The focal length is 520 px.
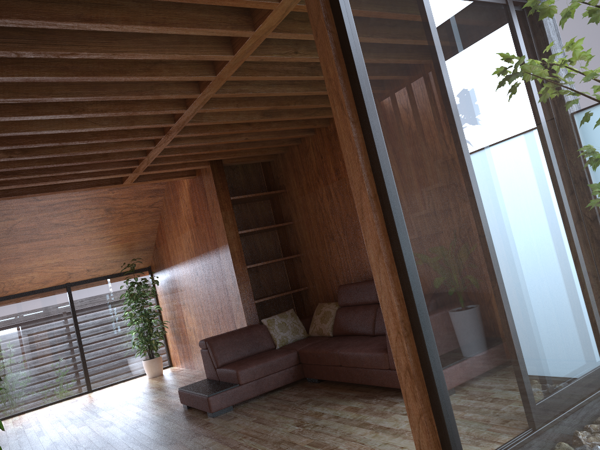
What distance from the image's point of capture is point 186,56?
2852 millimetres

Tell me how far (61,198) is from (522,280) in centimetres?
568

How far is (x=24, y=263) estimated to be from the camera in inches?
260

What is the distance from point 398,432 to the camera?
115 inches

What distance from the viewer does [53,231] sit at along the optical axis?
21.1 ft

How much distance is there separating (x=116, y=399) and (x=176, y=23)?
5034 mm

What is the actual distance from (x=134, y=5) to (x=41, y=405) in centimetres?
626

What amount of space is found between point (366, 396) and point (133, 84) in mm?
2646

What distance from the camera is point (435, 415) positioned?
217 centimetres

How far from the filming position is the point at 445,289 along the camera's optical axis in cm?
205

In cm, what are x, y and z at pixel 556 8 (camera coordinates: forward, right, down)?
(151, 72, -64)

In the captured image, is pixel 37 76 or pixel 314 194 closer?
pixel 37 76

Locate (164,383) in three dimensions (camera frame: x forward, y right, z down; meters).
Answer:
(6.48, -1.79, 1.94)

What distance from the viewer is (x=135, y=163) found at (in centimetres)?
485

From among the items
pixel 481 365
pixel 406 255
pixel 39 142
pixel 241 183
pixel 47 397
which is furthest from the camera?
pixel 47 397

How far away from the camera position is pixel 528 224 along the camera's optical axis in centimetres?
170

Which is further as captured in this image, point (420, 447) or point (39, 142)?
point (39, 142)

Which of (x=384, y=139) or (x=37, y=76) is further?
(x=37, y=76)

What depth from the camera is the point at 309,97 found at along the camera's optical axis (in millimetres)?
4285

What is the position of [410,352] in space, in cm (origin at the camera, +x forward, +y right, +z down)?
(218, 43, 52)

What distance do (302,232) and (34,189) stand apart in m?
2.72

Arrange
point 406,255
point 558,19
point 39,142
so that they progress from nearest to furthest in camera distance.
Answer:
1. point 558,19
2. point 406,255
3. point 39,142

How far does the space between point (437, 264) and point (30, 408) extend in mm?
6732
